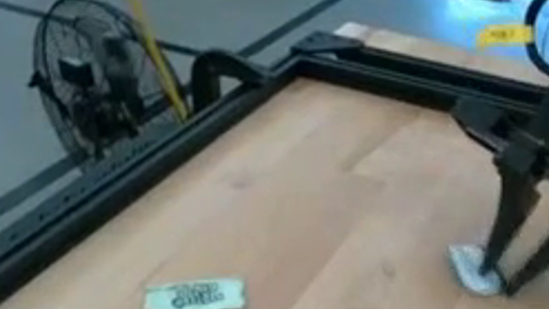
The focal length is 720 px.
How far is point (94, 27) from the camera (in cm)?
166.6
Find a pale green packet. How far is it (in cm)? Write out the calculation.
Position in the image: (205, 296)
Opposite edges: (144, 304), (243, 292)
Span in pixels = √((243 - 144)² + (304 - 292)²) = 100 px
True span ≈ 6.1 cm
Depth = focal length × true span / span in pixels = 720 × 6.1 / 100 = 43.9 cm
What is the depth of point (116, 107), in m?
1.758
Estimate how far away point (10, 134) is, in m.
2.347
